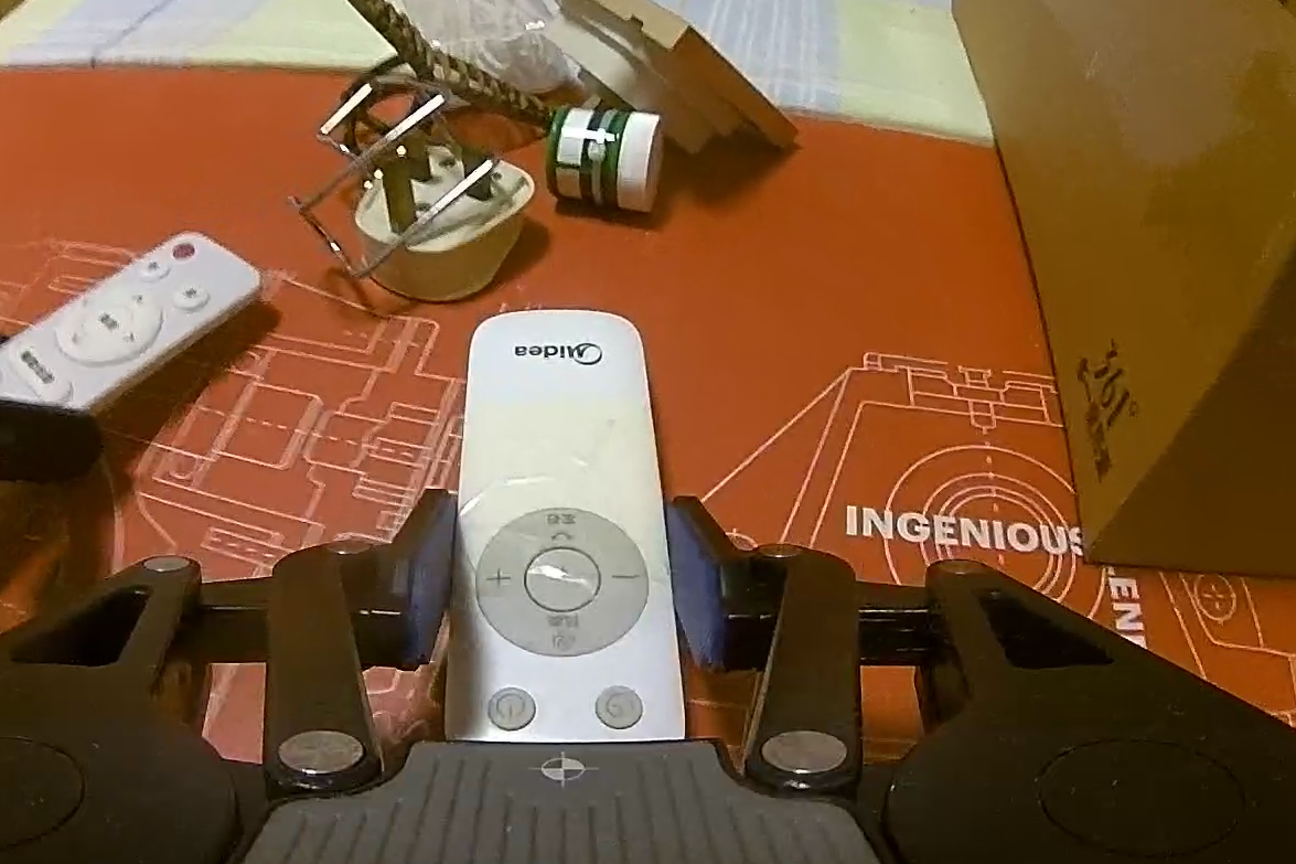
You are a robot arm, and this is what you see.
### With equal real widths, which would appear wider in the image: the Midea remote or the small green-and-white bottle near (x=606, y=158)?
Options: the Midea remote | the small green-and-white bottle
the Midea remote

### Which way should a virtual pan shift the view, left or right, so that the white plug drifts toward the centre?
Options: right | left
left

